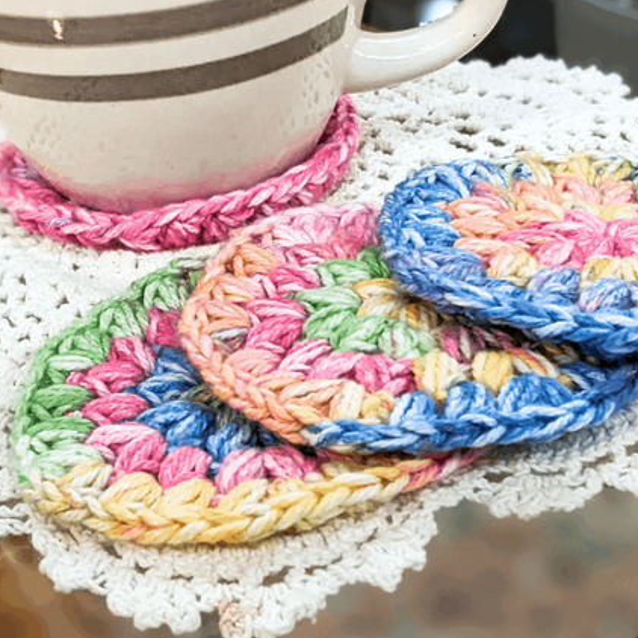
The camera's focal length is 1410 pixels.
### What depth does the camera see the green and pink crochet coaster at x=176, y=439 at in millimetres? Answer in JSON.
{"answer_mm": 309}

### How long does the pink crochet coaster at x=173, y=216 measure from end to end in millimetres? Answer in JSON.
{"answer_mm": 90}

### Looking at this picture, how long is the green and pink crochet coaster at x=176, y=439 in millimetres? Answer in JSON.
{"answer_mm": 97}

